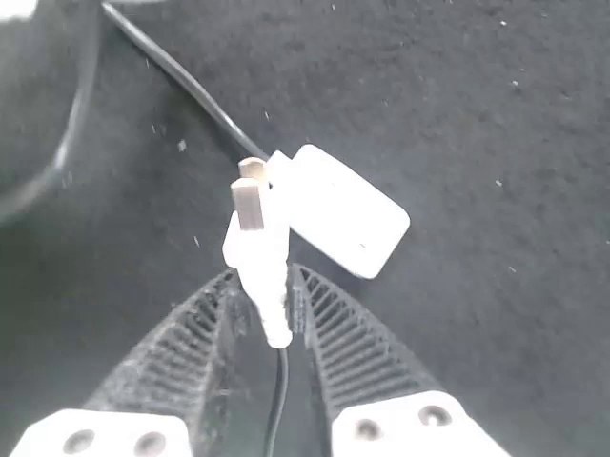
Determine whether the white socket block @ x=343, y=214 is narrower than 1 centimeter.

no

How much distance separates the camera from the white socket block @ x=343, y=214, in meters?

0.16 meters

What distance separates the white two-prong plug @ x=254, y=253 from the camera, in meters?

0.11 meters

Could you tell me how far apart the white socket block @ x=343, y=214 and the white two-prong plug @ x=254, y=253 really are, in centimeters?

6 centimeters

